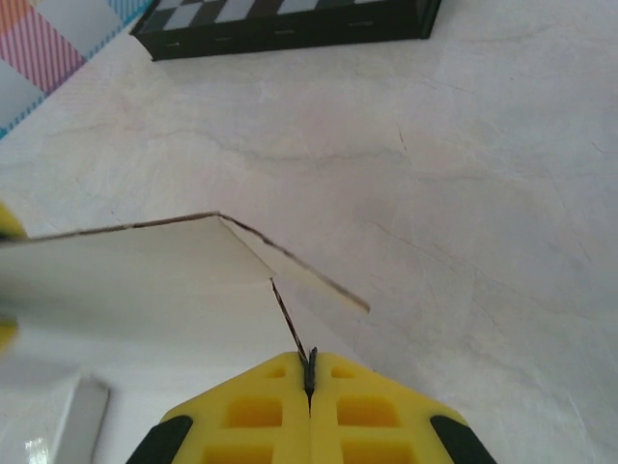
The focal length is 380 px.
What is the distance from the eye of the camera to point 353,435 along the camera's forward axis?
0.057 m

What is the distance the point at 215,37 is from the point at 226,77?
0.152 ft

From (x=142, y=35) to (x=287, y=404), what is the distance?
1.658 ft

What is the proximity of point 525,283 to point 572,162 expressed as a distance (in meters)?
0.085

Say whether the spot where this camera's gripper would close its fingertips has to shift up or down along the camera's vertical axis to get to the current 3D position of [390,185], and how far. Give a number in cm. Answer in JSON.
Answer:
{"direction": "up", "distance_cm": 7.0}

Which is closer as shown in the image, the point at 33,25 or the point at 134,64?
the point at 134,64

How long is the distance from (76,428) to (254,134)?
265 millimetres

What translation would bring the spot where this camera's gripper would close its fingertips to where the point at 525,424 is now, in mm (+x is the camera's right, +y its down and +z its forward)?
(106, 58, 89)

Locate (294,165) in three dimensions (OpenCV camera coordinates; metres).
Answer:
(-0.009, -0.056, 0.316)

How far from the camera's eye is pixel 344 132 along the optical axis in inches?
12.26

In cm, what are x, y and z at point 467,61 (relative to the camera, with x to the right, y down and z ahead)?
(12.9, -13.6, 29.8)

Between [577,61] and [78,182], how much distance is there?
0.481 meters

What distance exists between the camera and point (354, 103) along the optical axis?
0.322 m

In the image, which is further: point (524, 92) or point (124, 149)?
point (124, 149)

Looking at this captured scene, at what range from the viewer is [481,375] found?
19.8 centimetres

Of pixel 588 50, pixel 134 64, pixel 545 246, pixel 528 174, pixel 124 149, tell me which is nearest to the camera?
pixel 545 246

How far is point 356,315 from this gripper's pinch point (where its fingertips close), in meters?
0.150

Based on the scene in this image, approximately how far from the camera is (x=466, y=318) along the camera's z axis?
21.4cm

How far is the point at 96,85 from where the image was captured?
20.66 inches

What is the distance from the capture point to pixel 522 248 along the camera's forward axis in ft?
0.720

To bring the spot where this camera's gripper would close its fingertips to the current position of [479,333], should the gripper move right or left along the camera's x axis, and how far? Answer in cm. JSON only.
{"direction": "right", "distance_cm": 9.5}

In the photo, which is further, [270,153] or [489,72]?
[270,153]

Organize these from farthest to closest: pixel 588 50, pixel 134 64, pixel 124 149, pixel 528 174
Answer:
pixel 134 64 → pixel 124 149 → pixel 588 50 → pixel 528 174

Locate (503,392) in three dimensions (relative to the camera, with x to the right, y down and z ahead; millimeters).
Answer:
(101, 81, 191)

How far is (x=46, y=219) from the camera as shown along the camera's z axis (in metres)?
0.417

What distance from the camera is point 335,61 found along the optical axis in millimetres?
357

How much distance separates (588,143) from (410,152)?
0.108 m
